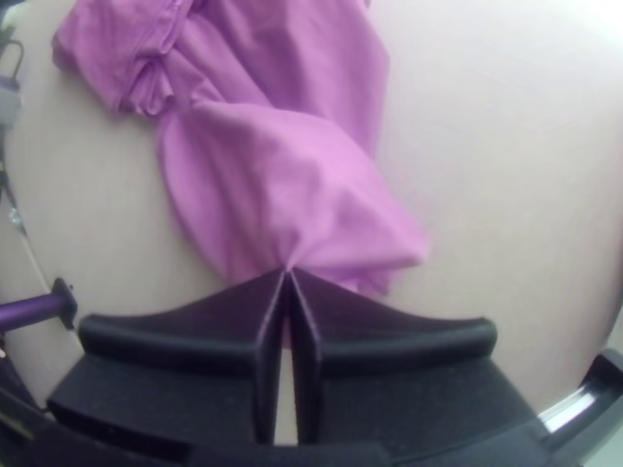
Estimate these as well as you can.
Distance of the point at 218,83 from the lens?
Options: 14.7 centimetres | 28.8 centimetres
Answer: 14.7 centimetres
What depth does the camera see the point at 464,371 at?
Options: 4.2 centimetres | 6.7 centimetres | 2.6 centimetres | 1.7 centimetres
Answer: 4.2 centimetres
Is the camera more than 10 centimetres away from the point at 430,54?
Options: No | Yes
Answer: Yes
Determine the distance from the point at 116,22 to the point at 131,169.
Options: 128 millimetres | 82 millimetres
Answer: 128 millimetres
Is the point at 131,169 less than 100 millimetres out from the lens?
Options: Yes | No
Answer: No
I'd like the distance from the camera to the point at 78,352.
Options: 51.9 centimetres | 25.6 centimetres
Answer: 25.6 centimetres
